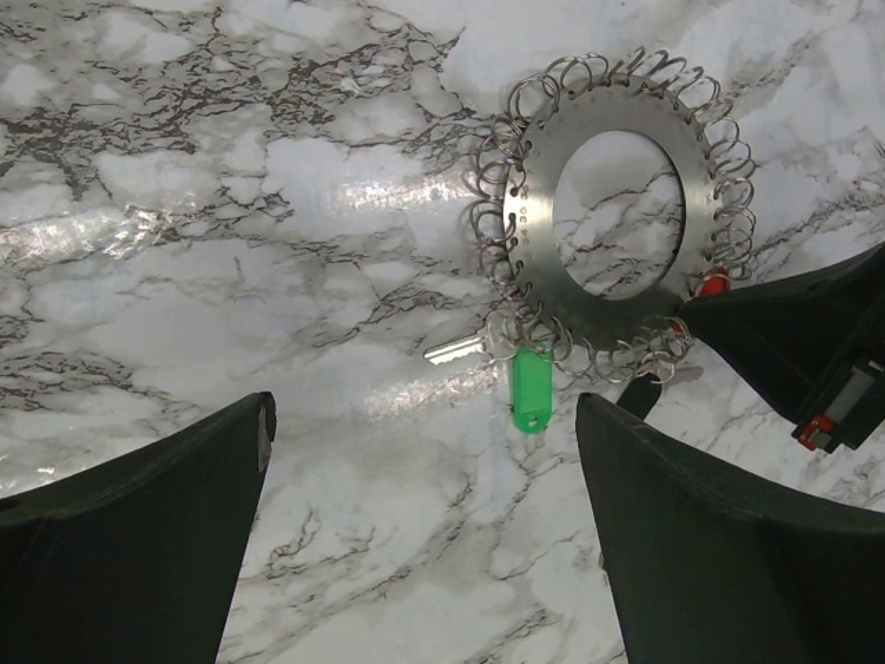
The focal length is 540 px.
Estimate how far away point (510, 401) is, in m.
0.277
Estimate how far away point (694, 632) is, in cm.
8.1
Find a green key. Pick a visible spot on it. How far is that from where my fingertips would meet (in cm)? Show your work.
Where the fingertips would meet: at (422, 407), depth ≈ 14.9 cm
Green key: at (533, 370), depth ≈ 27.4 cm
Ahead = object depth − fingertip depth = 27.4 − 14.9 = 12.5 cm
Right of the fingertips ≈ 5.0 cm
Down from the fingertips ≈ -0.3 cm
Total distance = √(ahead² + right² + down²) = √(12.5² + 5.0² + (-0.3)²) = 13.5 cm
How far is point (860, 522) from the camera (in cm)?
6.5
